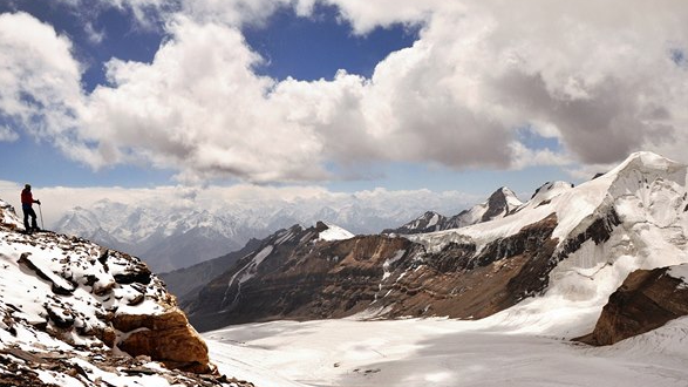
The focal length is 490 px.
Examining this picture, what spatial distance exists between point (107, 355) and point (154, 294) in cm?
867

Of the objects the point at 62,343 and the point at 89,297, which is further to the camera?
the point at 89,297

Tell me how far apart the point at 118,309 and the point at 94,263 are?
12.0ft

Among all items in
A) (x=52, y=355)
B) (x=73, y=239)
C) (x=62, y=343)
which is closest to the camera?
(x=52, y=355)

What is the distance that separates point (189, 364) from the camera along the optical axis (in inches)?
1211

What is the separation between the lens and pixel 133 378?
61.8ft

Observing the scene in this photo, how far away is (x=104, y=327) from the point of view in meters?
27.0

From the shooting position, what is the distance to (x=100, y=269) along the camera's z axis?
99.6 feet

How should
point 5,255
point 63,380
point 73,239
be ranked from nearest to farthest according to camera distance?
point 63,380
point 5,255
point 73,239

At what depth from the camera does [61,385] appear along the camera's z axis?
602 inches

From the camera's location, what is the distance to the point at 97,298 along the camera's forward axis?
28.8 metres

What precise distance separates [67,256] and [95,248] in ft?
12.3

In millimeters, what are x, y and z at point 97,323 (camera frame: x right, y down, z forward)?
(-13423, 7063, 26837)

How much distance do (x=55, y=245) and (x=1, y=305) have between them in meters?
9.19

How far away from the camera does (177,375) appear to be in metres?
21.6

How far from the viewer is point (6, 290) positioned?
24157 mm

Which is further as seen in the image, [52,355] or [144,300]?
[144,300]

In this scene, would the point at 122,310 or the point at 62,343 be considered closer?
the point at 62,343

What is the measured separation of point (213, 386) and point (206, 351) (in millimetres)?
11116

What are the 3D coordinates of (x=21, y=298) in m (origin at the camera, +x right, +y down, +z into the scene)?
(-15.88, 5.17, 24.26)

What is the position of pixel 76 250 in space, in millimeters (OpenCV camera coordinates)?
(-16918, 3597, 31138)

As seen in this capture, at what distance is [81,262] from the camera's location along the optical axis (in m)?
29.7

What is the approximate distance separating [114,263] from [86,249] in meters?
1.94
